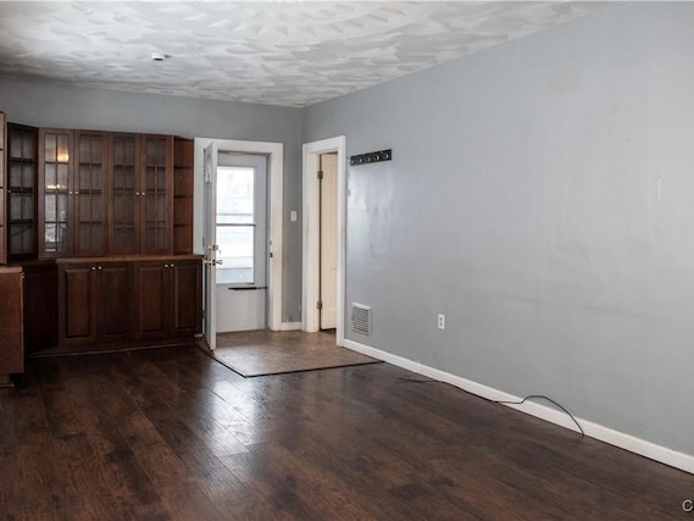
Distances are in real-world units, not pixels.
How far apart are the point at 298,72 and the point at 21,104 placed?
2622 millimetres

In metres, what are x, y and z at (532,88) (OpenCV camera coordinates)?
(1.21, -1.12, 4.19)

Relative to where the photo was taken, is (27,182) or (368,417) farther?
(27,182)

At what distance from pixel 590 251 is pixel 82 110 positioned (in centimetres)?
479

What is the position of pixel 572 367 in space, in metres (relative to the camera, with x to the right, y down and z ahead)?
(1.38, 0.66, 3.95)

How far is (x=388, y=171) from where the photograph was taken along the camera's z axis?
5.64 meters

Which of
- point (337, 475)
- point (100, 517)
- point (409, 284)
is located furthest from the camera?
point (409, 284)

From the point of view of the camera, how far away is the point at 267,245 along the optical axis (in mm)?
7258

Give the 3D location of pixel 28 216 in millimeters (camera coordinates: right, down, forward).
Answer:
(-2874, -396, 5776)

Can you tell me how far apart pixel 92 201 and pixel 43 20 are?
2.27 metres

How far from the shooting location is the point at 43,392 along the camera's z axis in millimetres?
4587

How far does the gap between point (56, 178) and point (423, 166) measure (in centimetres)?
335

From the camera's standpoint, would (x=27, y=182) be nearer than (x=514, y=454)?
No

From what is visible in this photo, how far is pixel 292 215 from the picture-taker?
284 inches

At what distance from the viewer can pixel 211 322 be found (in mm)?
5989

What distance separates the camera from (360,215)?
19.8 feet

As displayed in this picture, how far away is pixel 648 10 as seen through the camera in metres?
3.45

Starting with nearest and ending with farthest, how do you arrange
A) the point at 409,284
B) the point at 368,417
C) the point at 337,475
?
the point at 337,475
the point at 368,417
the point at 409,284

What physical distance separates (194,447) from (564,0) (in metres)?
3.19

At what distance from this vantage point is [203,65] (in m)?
5.18

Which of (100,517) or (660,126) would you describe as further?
(660,126)

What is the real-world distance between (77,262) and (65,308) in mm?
422

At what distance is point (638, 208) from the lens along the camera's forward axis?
3522mm
